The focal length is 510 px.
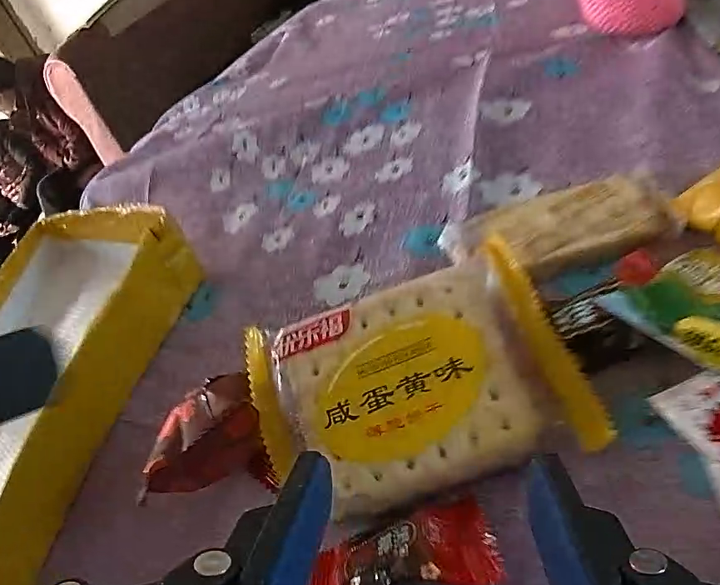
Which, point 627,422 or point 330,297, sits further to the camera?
point 330,297

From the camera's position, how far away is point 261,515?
90 millimetres

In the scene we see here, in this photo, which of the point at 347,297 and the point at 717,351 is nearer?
the point at 717,351

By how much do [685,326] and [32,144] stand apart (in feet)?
8.490

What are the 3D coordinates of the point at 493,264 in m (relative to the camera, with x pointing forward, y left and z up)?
(0.170, -0.045, 0.010)

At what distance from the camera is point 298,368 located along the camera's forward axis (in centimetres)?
16.5

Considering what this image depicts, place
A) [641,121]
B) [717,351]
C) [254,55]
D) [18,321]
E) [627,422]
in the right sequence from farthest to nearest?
[254,55], [18,321], [641,121], [627,422], [717,351]

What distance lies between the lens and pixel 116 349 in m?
0.235

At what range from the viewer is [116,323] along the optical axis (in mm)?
234

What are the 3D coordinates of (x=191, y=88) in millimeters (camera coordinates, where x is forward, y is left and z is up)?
(1396, 516, 609)

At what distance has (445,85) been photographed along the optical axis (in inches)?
11.69

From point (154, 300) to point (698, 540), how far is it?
0.257 m

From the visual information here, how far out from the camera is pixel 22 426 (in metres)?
0.273

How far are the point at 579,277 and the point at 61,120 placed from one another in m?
1.795

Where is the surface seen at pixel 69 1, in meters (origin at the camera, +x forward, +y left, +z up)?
(2.263, 1.722, 1.687)

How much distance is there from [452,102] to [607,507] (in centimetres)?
23.5

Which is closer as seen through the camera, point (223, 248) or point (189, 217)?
point (223, 248)

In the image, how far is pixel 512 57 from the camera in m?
0.292

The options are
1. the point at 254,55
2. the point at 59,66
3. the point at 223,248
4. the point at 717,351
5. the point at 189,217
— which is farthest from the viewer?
the point at 59,66

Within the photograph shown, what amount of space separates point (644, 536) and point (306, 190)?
246 mm

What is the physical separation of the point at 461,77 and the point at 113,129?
124.8cm

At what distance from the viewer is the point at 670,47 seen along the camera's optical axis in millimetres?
250

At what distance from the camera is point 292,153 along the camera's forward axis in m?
0.322
